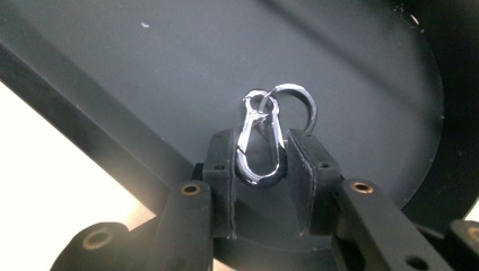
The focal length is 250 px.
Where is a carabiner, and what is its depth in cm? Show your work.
Position in the image: (258, 181)
Edges: (238, 138), (281, 138)
Apparent span = 281 − 238 = 43 px
True span ≈ 1.8 cm
Distance from the camera = focal length × true span ÷ apparent span = 250 × 1.8 ÷ 43 = 10.5 cm
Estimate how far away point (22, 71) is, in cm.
12.8
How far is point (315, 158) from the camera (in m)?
0.079
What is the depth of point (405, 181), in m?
0.126
